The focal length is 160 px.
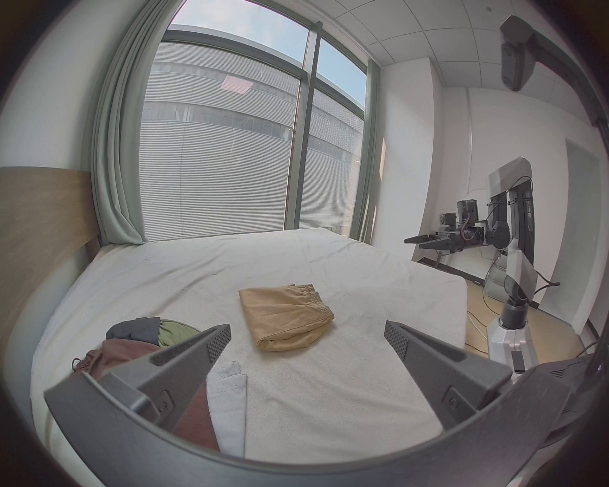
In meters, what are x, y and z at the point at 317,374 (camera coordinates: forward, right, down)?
(0.303, 0.028, 0.288)

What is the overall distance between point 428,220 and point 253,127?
90.64 inches

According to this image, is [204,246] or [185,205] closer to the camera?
[204,246]

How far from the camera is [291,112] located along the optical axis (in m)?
1.355

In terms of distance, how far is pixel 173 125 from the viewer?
0.808 metres

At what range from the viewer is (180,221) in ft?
3.439

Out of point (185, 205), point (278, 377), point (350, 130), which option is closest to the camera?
point (278, 377)

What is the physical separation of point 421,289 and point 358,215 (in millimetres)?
1540

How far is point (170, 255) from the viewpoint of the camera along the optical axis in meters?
0.723

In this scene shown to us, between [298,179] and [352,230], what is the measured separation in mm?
1074

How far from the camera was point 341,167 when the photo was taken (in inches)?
74.50

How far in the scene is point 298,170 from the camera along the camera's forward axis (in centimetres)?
148.7

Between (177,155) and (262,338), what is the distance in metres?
1.313

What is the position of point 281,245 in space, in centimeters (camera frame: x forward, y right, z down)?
(110.7, -15.9, 1.2)

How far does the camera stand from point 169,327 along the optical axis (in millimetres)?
299

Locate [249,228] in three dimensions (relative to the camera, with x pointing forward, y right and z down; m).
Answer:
(1.455, -0.501, -0.140)

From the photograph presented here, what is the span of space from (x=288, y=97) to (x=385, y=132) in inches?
53.65

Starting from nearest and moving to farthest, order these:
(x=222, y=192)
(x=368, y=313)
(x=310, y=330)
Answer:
(x=310, y=330) < (x=368, y=313) < (x=222, y=192)

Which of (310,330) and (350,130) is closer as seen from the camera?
(310,330)

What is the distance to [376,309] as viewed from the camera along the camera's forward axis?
0.540 m

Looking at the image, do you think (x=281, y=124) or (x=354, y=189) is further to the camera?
(x=354, y=189)

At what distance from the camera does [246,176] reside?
1.306 metres

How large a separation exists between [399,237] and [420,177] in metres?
0.792
